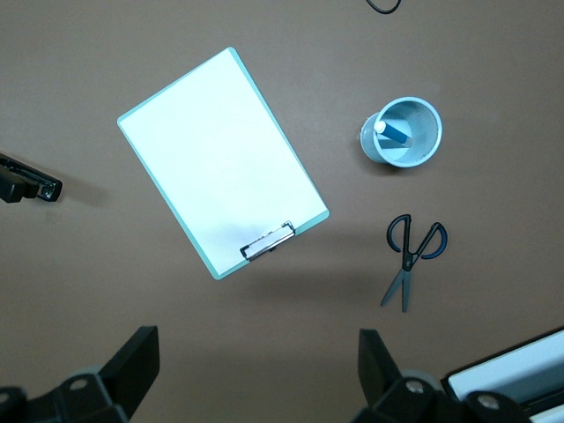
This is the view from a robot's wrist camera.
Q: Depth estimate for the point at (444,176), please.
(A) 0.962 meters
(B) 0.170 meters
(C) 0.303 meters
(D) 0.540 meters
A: (D)
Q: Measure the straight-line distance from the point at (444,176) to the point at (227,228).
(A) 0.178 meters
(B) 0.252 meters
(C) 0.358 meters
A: (C)
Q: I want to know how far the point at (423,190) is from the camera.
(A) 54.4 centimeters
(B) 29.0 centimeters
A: (A)
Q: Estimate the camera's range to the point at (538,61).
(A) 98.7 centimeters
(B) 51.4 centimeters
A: (B)
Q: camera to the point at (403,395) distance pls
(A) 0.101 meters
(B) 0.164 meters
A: (A)
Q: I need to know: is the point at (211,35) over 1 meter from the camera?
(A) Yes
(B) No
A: (B)
